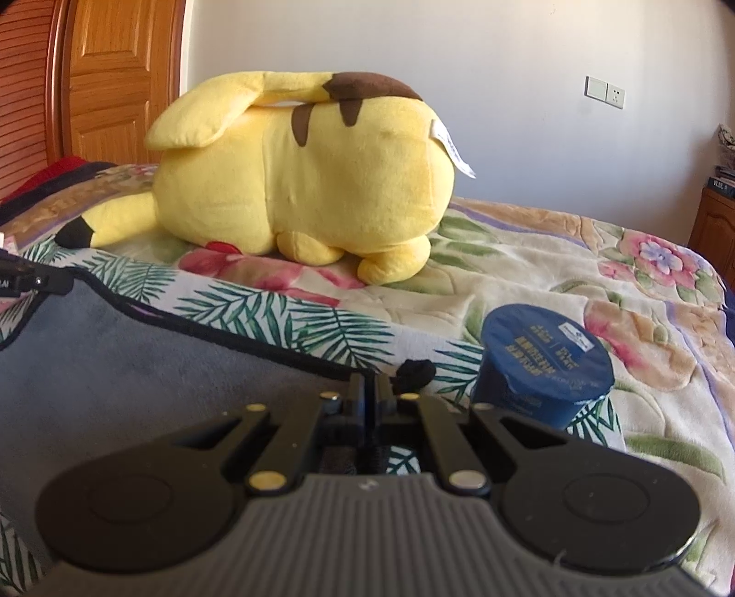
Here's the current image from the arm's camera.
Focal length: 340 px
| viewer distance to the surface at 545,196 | 111.3 cm |
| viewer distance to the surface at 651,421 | 18.6 cm |
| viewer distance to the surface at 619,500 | 4.1 cm |
